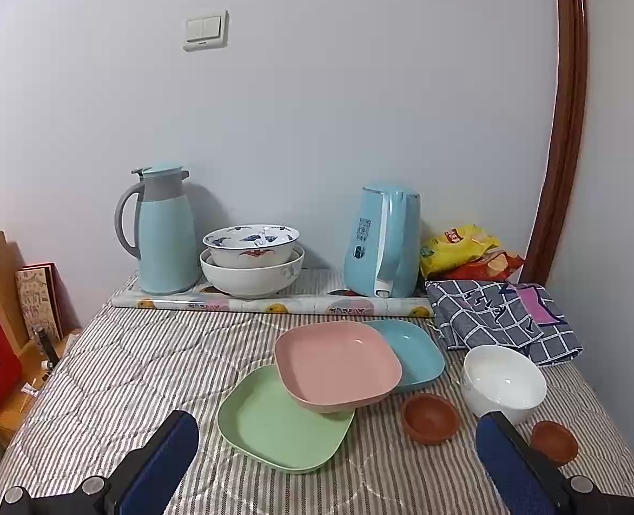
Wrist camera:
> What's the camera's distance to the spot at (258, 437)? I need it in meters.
0.326 m
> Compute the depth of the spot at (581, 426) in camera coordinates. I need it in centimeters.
32.1 cm
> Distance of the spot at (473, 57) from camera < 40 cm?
no
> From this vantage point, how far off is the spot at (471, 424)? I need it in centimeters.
34.4 cm
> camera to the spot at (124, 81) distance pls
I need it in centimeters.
56.3 cm
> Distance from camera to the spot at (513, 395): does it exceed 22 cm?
yes
